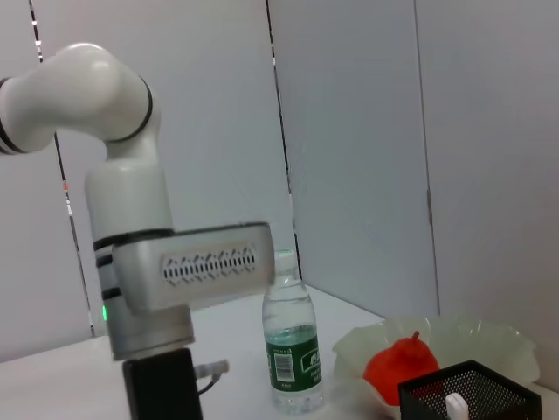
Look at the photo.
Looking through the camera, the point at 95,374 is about 77.0 cm away.
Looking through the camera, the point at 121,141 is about 41.8 cm away.
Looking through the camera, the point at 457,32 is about 60.7 cm away.
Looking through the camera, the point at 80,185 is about 89.1 cm away.
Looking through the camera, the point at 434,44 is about 64.1 cm away.
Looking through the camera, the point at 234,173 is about 100.4 cm away.
